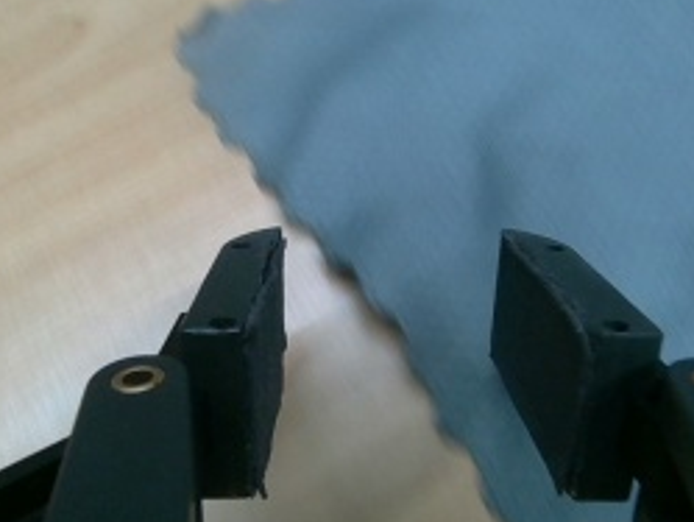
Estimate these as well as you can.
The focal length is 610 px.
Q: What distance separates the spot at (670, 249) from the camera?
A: Roughly 12.7 cm.
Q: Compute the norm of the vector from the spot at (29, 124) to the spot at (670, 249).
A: Roughly 14.7 cm.
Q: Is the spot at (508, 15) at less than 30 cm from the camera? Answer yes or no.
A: Yes.
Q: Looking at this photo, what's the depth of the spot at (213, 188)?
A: Roughly 13.3 cm.
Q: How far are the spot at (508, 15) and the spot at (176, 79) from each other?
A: Roughly 8.7 cm.
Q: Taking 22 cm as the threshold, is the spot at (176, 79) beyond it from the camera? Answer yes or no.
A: No.
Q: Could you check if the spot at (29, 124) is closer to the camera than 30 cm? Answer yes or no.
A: Yes.
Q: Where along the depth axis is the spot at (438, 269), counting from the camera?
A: Roughly 12.5 cm.
